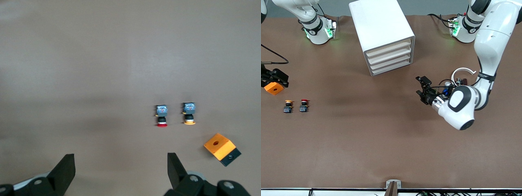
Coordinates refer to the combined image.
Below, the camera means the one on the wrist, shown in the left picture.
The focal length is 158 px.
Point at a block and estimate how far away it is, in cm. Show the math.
Pixel: (222, 149)
Edge pixels: (214, 156), (230, 141)
Span in pixels = sqrt((230 - 214)^2 + (156 - 141)^2) = 22 px
Actual span: about 7.3 cm
Distance from the camera = focal length * actual span / span in pixels = 158 * 7.3 / 22 = 52.4 cm
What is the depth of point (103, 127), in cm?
58.6
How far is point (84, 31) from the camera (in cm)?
54.3
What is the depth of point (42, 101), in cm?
57.1
